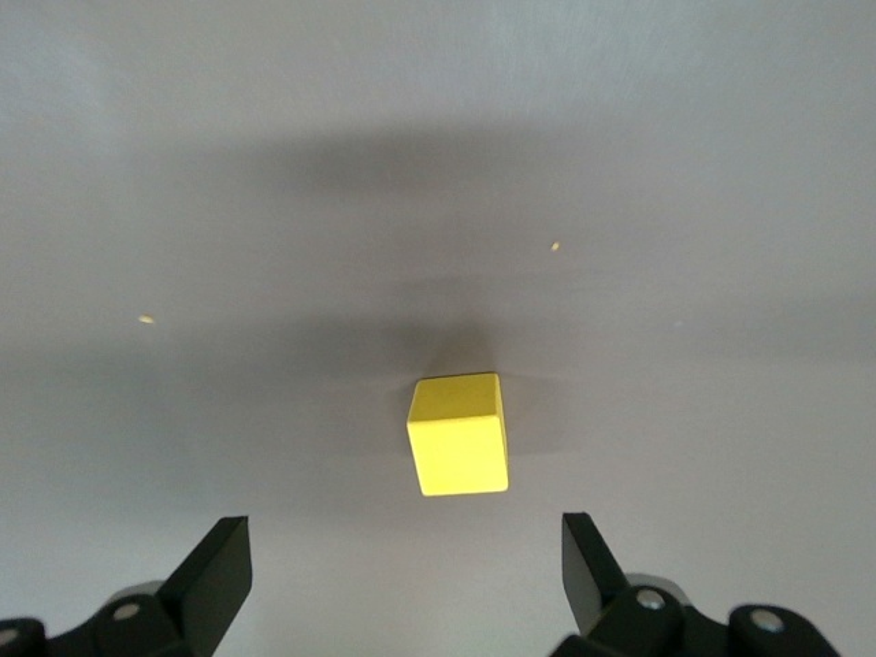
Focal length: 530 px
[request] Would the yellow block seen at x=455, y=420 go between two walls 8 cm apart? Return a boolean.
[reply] true
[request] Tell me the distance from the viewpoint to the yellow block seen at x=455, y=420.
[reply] Maybe 274 mm.
